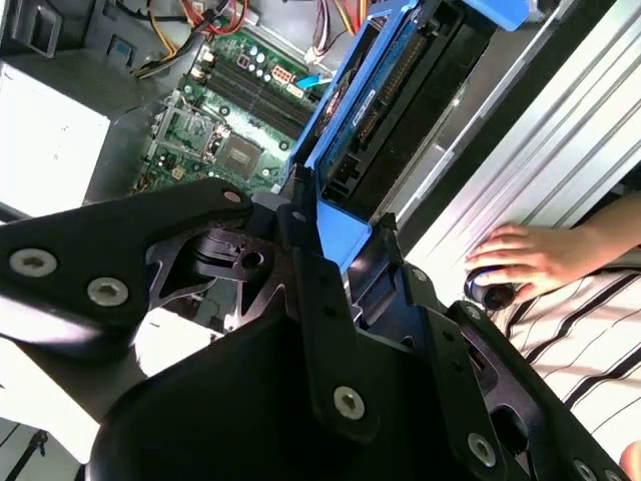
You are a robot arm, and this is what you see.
<question>Estimate depth: the spot at pixel column 623, row 177.</question>
<answer>Relative to the camera, the spot at pixel column 623, row 177 sits at a depth of 518 mm.</answer>
<question>Estimate depth: the spot at pixel column 474, row 197.</question>
<answer>Relative to the camera, the spot at pixel column 474, row 197 sits at a depth of 511 mm.</answer>
<question>Estimate depth: the disk located at column 391, row 90.</question>
<answer>Relative to the camera, the disk located at column 391, row 90 sits at a depth of 132 mm.</answer>
